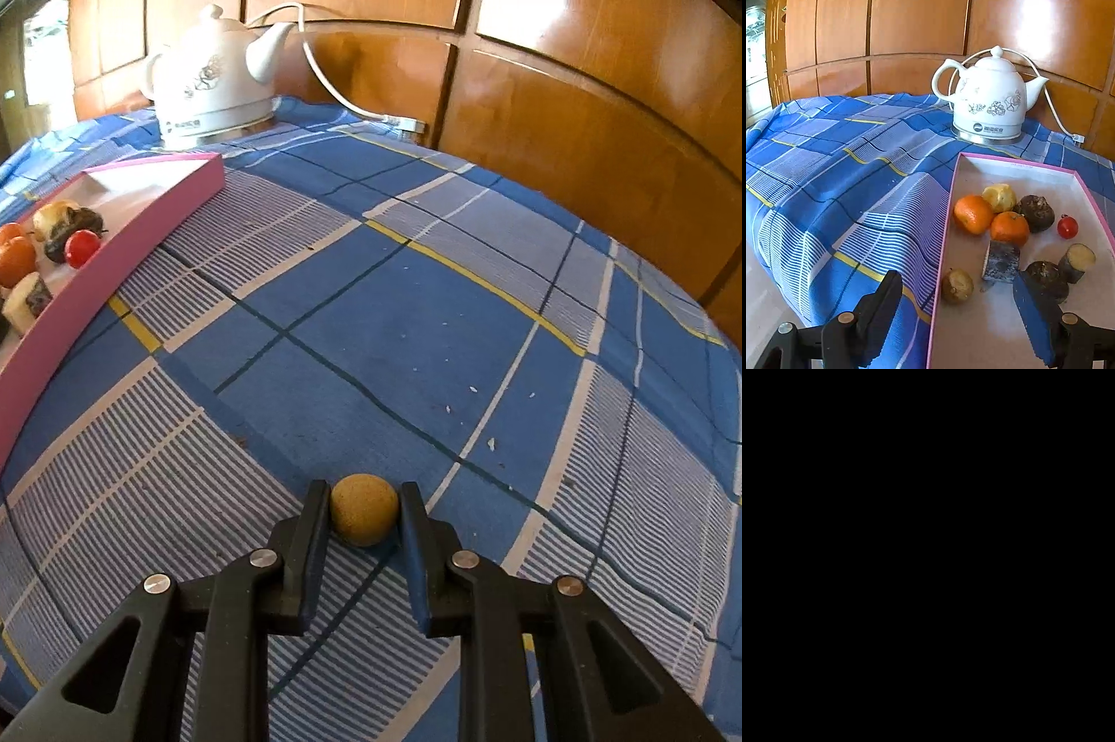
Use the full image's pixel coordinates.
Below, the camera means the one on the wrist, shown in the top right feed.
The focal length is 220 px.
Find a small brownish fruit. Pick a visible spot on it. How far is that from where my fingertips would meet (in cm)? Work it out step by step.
Where the fingertips would meet: at (956, 273), depth ≈ 13.1 cm
Small brownish fruit: at (956, 285), depth ≈ 16.3 cm
Ahead = object depth − fingertip depth = 16.3 − 13.1 = 3.2 cm
Right of the fingertips ≈ 0.0 cm
Down from the fingertips ≈ 1.9 cm
Straight-line distance = √(ahead² + right² + down²) = √(3.2² + 0.0² + 1.9²) = 3.7 cm
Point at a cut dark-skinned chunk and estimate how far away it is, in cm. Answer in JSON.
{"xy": [1001, 260], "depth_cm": 17.2}
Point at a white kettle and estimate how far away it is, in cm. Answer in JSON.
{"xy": [986, 99], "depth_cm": 35.7}
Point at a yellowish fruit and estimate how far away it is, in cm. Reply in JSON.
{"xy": [999, 198], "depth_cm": 23.8}
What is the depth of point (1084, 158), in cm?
43.4
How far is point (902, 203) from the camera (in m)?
0.235
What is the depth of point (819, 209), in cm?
23.6
